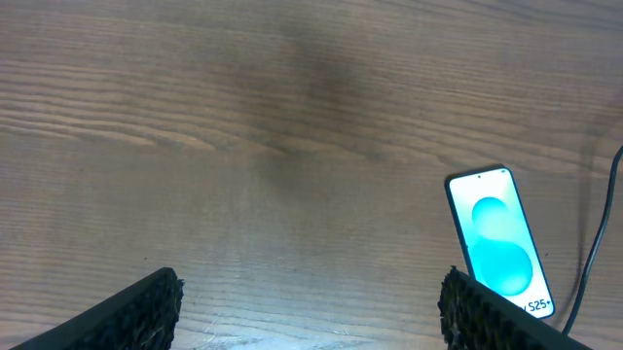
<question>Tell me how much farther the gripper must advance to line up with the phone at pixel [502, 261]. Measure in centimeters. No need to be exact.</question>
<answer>about 18 centimeters</answer>
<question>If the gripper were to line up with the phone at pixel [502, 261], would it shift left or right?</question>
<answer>right</answer>
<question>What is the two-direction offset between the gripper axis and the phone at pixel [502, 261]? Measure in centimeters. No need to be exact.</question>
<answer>19 centimeters to the right / 15 centimeters down</answer>
